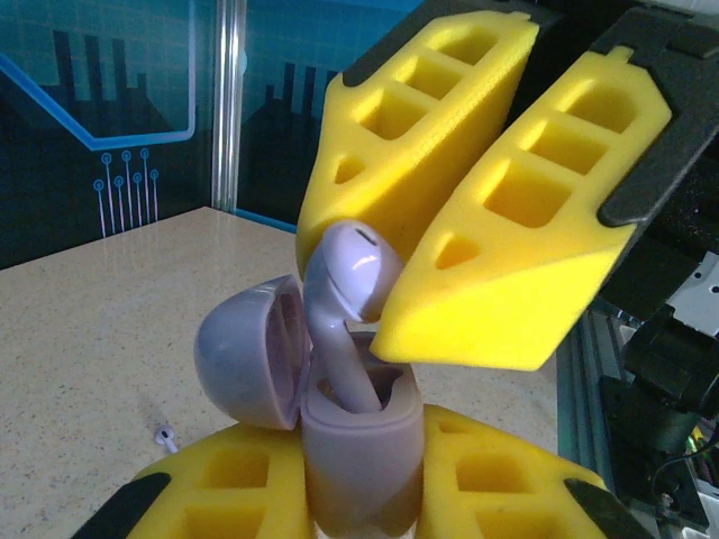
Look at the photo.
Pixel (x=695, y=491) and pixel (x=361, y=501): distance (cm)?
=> Looks like 48.4cm.
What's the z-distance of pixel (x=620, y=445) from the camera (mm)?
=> It's roughly 436mm from the lens.
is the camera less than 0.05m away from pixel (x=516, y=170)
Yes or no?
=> no
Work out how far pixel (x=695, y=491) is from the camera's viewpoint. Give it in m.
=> Looks like 0.396m.
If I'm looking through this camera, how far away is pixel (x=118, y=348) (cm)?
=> 46.6cm or so.
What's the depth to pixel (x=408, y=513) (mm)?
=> 66mm, roughly.
